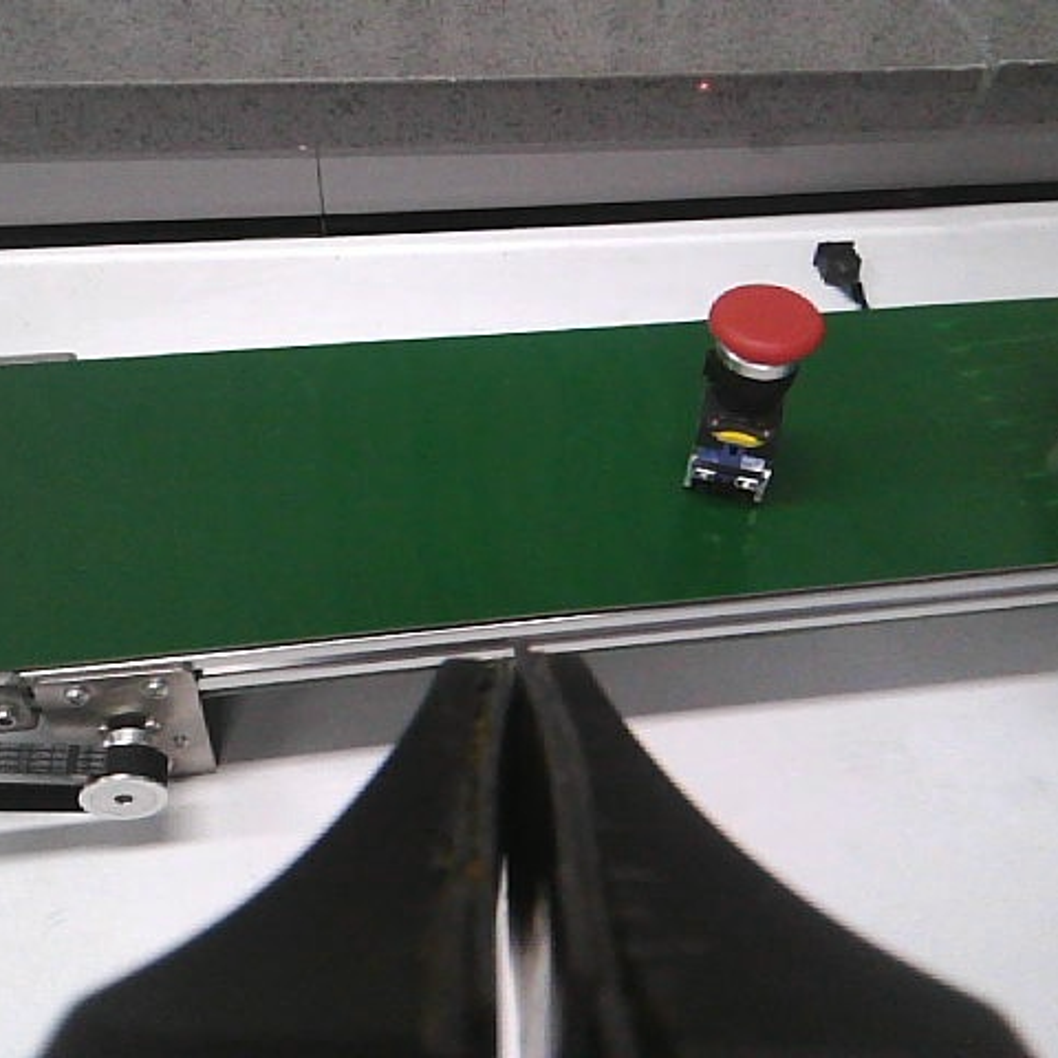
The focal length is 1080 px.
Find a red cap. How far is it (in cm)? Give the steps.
Pixel: (765, 325)
Opposite edges: (710, 325), (823, 325)
Size in pixels = 823 − 710 = 113 px
True size ≈ 3.6 cm
Depth = focal length × true size / size in pixels = 1080 × 3.6 / 113 = 34.4 cm
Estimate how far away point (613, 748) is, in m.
0.095
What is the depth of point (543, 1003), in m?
0.090
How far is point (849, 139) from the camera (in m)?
0.623
